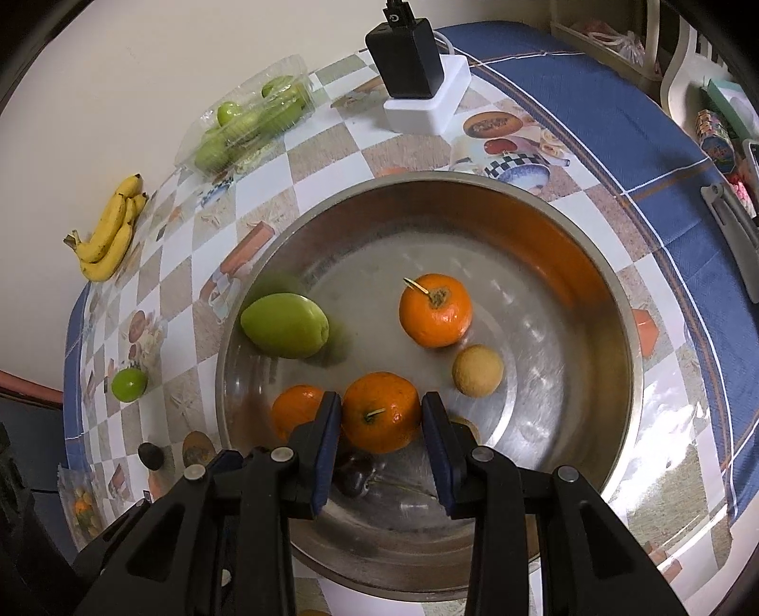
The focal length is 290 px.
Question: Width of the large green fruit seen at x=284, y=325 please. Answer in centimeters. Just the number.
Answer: 3.9

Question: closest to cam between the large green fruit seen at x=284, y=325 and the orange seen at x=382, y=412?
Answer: orange

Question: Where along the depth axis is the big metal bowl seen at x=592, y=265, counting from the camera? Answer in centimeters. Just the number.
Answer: 11.1

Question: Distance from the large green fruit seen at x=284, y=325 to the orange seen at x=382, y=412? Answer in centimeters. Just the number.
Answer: 7.5

